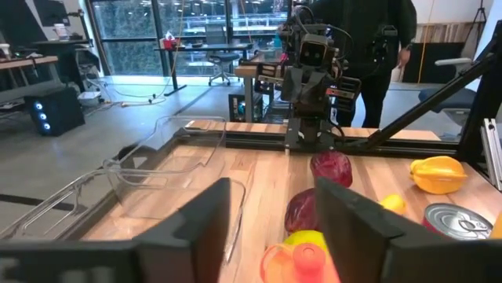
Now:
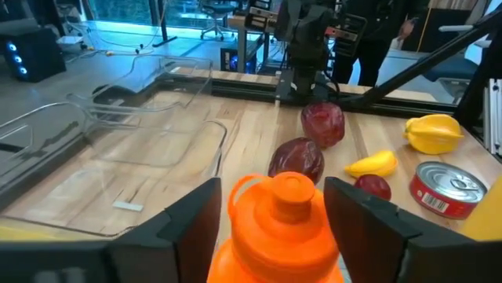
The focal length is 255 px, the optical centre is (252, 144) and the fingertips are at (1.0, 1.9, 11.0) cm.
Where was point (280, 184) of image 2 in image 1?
[299, 254]
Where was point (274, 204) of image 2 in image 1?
[296, 269]
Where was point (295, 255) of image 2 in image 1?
out of view
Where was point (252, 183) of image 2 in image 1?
[276, 250]
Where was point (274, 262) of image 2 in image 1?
out of view
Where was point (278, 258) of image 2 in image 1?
out of view
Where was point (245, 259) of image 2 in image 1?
out of view
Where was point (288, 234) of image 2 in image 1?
out of view
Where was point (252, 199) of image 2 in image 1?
[278, 264]
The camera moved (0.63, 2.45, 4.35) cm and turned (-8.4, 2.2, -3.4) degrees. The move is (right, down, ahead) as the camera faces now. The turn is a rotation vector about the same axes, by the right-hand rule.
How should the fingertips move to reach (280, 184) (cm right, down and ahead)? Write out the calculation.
Match in image 1: (299, 254)
Lens distortion: small
With the camera's turn undone = (299, 254) rotated by (8.4, -2.2, 3.4) degrees = (282, 214)
Parallax in y = 214 − 184 = 30 px
Pixels from centre = 214 − 144 = 70 px
Depth = (focal length × move down − pixels from centre × move ahead) / parallax = (255 × 2.45 − 70 × 4.35) / 30 = (624.75 − 304.5) / 30 = 320.25 / 30 = 10.7 cm
Right of the camera = (x − centre x) × depth / focal length = (280 − 252) × 10.7 / 255 = 1.2 cm
Down from the camera = (y − centre y) × depth / focal length = (184 − 144) × 10.7 / 255 = 1.7 cm
From the fingertips = (right, down, depth) − fingertips = (1.2, 1.7, 10.7) − (1.0, 1.9, 11.0) = (0.2, -0.2, -0.3) cm
Would the fingertips close on that exact spot? yes
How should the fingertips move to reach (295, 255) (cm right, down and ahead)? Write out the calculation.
Match in image 1: out of view, so can't triangulate
Depth by eye ≈ 9.2 cm
Right of the camera = (x − centre x) × depth / focal length = (295 − 252) × 9.2 / 255 = 1.6 cm
Down from the camera = (y − centre y) × depth / focal length = (255 − 144) × 9.2 / 255 = 4.0 cm
From the fingertips = (right, down, depth) − fingertips = (1.6, 4.0, 9.2) − (1.0, 1.9, 11.0) = (0.6, 2.1, -1.8) cm
Would the fingertips close on that exact spot? maybe
